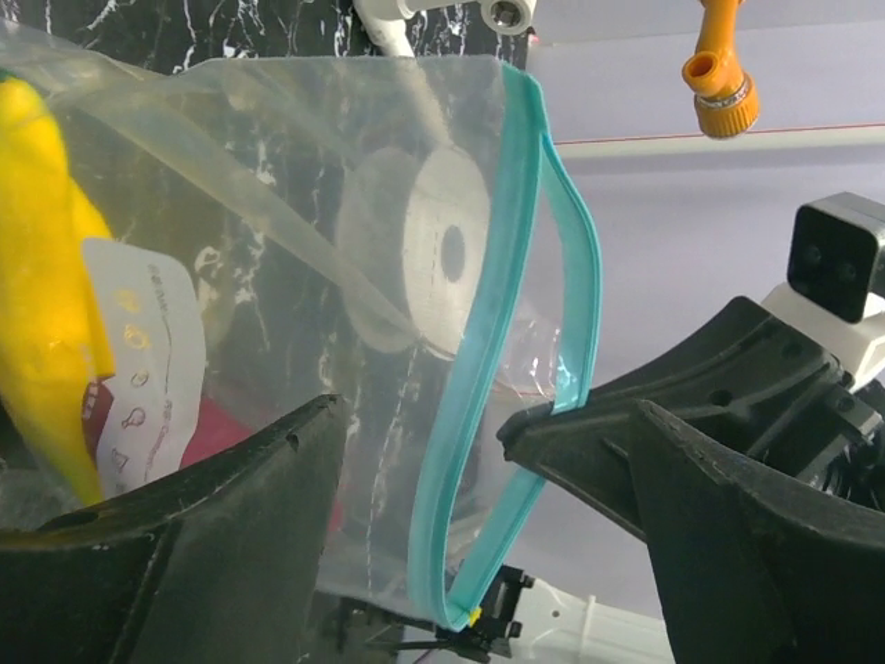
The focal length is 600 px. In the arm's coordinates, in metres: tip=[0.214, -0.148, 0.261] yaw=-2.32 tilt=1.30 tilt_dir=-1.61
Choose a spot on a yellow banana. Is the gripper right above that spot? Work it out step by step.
Yellow banana: pixel (28, 217)
Going straight down, the gripper lands: left of the picture
Error right in the picture ≈ 0.017 m
Error up in the picture ≈ 0.047 m
Picture right, in the arm's axes = (cos(yaw), sin(yaw)) = (cos(-2.32), sin(-2.32)) = (-0.681, -0.732)
Picture up, in the arm's axes = (-sin(yaw), cos(yaw)) = (0.732, -0.681)
Move = error right × picture right + error up × picture up = 0.017 × (-0.681, -0.732) + 0.047 × (0.732, -0.681) = (0.023, -0.044) m
Target = tip + move = (0.214, -0.148) + (0.023, -0.044) = (0.237, -0.192) m
Distance to move = √(0.023² + (-0.044)²) = 0.050 m
Lined up (within 0.02 m)? 0.050 ≥ 0.02, so no
